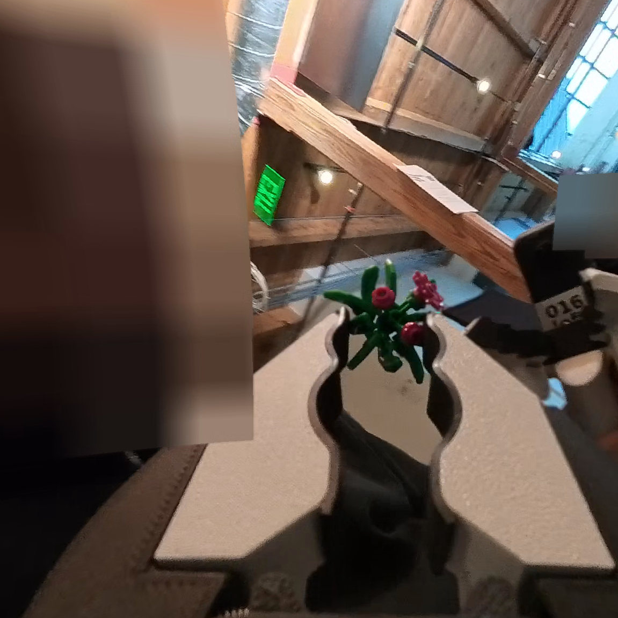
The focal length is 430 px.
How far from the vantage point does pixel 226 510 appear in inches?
2.78

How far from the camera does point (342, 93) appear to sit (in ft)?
8.546

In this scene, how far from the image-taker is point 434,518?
0.069 meters

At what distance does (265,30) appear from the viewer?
2231 millimetres

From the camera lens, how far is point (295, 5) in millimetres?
2537

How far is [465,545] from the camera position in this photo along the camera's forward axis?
0.063 metres

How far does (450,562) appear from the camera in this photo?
0.068 m
